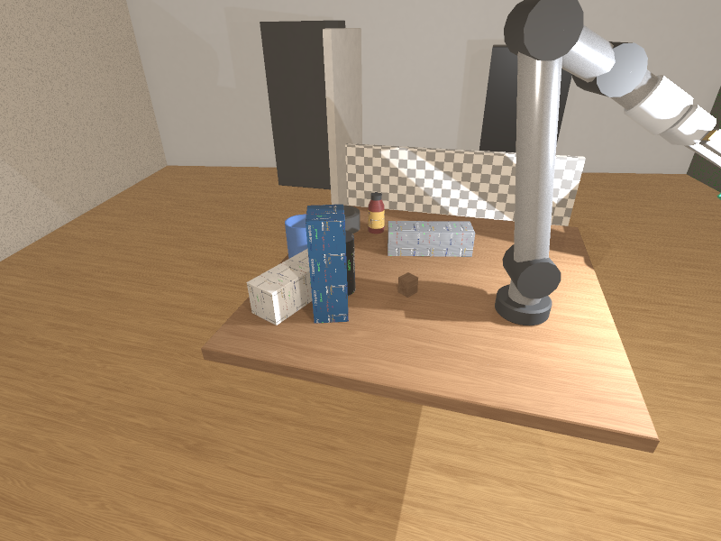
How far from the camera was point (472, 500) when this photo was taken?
134.4 cm

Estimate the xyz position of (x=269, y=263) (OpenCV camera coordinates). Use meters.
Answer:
(-0.598, -0.044, 2.717)

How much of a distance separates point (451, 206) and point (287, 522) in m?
1.142

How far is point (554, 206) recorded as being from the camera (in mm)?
1314

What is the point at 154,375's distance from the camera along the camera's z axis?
1.852 meters

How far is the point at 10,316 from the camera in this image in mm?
2249

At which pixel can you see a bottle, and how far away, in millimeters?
(376,214), 1113 millimeters

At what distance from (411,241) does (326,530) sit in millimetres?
933

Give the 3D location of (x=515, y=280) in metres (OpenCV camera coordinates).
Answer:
(0.280, 0.019, 0.754)

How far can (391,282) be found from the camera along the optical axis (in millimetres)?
924

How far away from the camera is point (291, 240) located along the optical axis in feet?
3.142

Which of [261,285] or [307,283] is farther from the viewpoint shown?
[307,283]

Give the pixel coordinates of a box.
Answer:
[430,238]

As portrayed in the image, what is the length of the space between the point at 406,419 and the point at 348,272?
0.990m

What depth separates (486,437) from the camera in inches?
60.98

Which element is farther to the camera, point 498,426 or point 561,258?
point 498,426

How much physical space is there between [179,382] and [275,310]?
127.7 centimetres

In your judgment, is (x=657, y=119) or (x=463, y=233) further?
(x=463, y=233)

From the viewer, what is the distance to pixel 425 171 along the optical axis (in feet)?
4.511
